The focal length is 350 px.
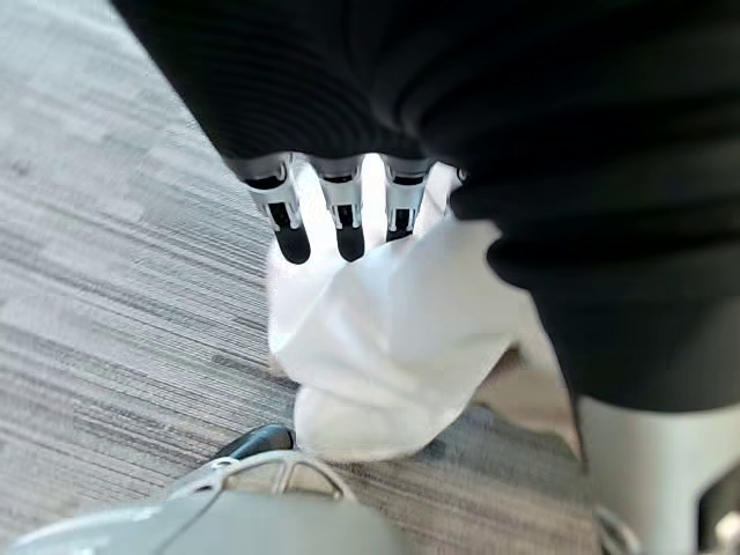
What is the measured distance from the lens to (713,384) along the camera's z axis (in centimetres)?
5.8

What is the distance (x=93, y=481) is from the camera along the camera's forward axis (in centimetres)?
45.1

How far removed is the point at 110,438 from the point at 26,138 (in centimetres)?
49.0

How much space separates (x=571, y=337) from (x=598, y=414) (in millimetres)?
19

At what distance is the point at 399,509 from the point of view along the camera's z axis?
1.660 ft

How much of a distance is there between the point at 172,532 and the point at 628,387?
228mm

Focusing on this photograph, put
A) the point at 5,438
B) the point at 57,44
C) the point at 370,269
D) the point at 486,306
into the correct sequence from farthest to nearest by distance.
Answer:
1. the point at 57,44
2. the point at 5,438
3. the point at 370,269
4. the point at 486,306

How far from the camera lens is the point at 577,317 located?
0.208ft

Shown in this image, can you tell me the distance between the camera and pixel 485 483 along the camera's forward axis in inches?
20.73

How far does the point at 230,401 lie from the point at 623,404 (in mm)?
528

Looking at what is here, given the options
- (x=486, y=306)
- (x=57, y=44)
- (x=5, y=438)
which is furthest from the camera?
(x=57, y=44)

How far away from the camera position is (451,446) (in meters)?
0.536

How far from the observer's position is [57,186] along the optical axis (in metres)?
0.537

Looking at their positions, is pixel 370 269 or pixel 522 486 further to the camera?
pixel 522 486

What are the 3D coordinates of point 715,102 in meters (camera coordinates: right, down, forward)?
(0.043, -0.024, 0.044)

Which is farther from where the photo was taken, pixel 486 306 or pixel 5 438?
pixel 5 438

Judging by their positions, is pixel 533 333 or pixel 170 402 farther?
pixel 170 402

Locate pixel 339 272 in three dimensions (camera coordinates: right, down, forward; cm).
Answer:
(-2.5, -1.0, 21.9)

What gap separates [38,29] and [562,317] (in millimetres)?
952

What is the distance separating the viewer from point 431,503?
51.3 cm

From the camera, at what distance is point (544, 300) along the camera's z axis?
65mm

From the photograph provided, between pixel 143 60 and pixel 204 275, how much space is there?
0.417 metres

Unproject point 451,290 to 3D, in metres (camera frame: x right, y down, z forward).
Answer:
(0.037, 0.001, 0.176)
